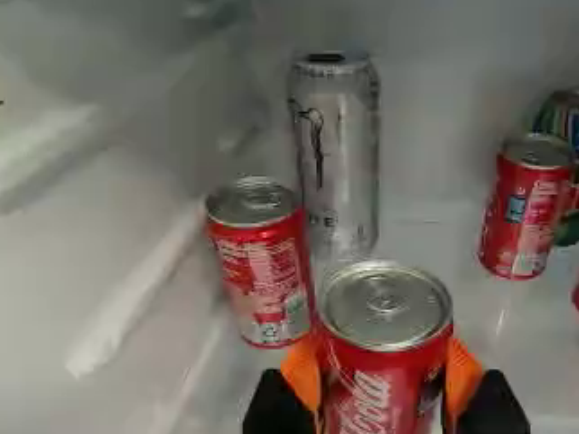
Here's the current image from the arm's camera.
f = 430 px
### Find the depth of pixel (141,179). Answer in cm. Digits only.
25.0

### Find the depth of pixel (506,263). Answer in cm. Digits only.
31.3

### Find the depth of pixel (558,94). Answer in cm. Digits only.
32.2

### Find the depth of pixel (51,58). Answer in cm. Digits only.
19.7

